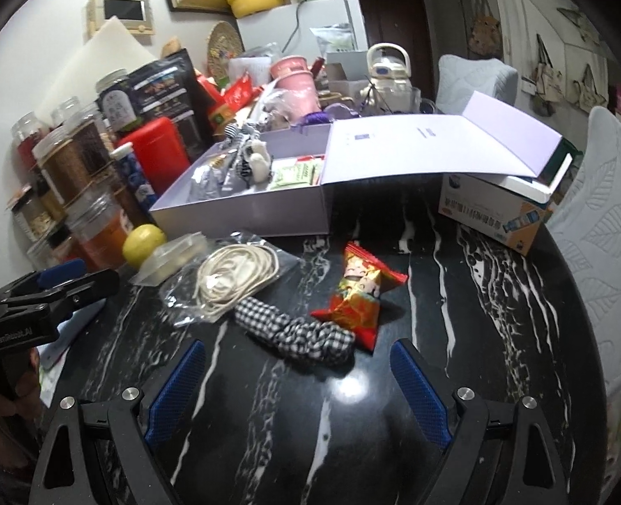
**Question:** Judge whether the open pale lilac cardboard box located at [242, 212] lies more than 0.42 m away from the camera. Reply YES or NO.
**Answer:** NO

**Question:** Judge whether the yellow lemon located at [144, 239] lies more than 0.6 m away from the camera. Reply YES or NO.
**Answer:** NO

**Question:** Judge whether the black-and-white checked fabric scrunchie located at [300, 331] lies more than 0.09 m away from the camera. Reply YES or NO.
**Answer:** YES

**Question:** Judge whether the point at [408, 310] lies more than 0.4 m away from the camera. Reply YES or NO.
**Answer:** NO

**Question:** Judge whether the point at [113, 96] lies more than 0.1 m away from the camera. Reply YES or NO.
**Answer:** YES

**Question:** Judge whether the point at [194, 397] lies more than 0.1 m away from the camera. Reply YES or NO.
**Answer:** YES

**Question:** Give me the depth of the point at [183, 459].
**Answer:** approximately 0.118 m

